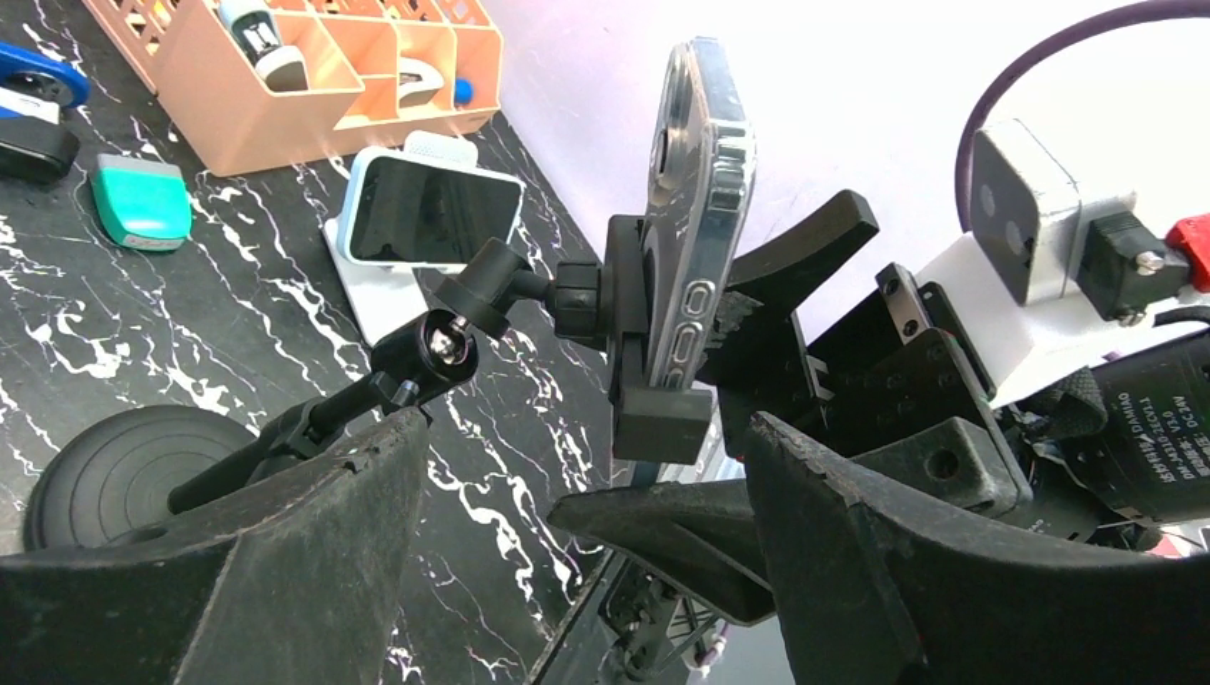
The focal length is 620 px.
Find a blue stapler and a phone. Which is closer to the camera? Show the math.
Blue stapler: at (43, 86), depth ~ 34.1 cm
Phone: at (430, 206), depth ~ 42.4 cm
Compare the depths: 34.1 < 42.4
Closer: blue stapler
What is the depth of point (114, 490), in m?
0.292
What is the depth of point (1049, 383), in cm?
18.5
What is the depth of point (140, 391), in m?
0.331
